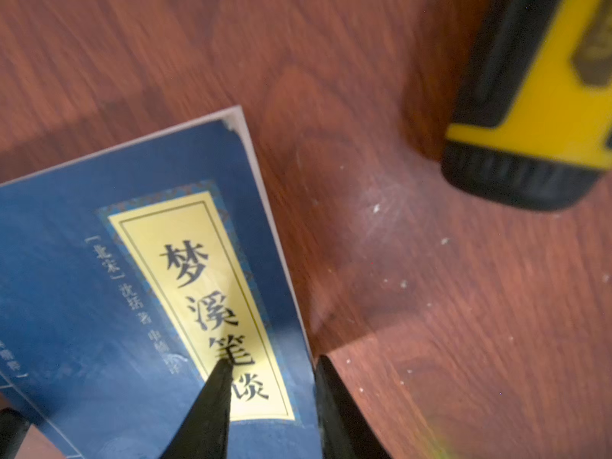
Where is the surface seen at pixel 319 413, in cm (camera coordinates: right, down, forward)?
(0.4, 5.9, 8.9)

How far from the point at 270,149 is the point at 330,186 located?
1.9cm

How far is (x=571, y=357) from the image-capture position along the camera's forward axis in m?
0.106

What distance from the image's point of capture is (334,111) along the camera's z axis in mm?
65

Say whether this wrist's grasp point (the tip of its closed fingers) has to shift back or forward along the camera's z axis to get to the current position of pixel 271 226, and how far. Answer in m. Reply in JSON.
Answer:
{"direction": "back", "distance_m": 0.023}

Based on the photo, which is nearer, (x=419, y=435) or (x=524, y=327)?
(x=524, y=327)

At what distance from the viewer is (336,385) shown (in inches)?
3.10

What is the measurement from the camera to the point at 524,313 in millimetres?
96

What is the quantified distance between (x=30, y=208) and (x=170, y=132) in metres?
0.048

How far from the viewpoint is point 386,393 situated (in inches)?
4.36

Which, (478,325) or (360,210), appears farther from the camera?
(478,325)

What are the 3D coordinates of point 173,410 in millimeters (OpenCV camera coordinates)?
(-55, 70, 102)

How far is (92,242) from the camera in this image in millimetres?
71

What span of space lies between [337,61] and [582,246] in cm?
8.9

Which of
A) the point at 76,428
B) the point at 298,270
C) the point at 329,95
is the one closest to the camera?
the point at 329,95

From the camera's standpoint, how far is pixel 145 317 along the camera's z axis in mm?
82

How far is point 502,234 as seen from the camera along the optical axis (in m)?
0.082

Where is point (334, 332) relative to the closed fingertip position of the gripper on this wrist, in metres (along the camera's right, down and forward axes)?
(0.019, -0.015, 0.001)

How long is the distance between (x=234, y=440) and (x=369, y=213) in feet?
0.358

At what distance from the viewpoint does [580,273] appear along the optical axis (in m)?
0.090

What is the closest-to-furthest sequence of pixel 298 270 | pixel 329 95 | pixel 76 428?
pixel 329 95, pixel 298 270, pixel 76 428

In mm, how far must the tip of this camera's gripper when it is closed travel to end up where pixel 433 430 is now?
80

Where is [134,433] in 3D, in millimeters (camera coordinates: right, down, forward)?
(-77, 85, 108)

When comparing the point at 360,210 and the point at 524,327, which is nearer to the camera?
the point at 360,210

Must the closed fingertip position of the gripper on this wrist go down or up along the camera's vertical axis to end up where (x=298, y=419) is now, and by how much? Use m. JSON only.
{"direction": "down", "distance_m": 0.022}

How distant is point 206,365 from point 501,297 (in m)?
0.104
